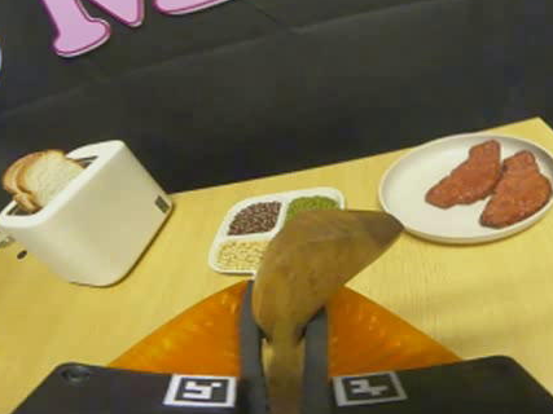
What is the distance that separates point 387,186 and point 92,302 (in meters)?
0.402

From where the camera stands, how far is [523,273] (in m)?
0.286

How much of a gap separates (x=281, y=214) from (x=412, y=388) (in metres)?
0.399

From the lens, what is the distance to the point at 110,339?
39.2 cm

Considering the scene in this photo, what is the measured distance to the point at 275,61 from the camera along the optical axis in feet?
1.778

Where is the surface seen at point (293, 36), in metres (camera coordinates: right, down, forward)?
(0.024, -0.273, 0.512)

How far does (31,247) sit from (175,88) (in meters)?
0.355

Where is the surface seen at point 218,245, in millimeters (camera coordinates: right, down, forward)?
(-69, 53, 467)

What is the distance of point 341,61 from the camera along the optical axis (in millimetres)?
536

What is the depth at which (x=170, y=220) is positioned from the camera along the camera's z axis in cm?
56.3

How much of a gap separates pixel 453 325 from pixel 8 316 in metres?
0.598

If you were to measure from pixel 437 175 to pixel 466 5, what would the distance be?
0.996 feet

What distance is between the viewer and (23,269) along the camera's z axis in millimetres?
574

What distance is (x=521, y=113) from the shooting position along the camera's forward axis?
22.64 inches

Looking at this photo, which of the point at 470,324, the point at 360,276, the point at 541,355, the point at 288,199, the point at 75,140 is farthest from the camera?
the point at 75,140

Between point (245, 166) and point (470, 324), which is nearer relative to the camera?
point (470, 324)

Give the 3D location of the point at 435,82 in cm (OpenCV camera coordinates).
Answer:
(25.2, -21.4, 55.0)

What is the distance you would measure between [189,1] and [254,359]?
0.544m

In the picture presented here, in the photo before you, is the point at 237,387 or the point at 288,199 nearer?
the point at 237,387

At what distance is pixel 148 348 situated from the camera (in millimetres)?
100

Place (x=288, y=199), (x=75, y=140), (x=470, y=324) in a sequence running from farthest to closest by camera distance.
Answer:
(x=75, y=140), (x=288, y=199), (x=470, y=324)

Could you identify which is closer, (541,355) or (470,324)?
(541,355)

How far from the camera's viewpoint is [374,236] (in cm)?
12.4
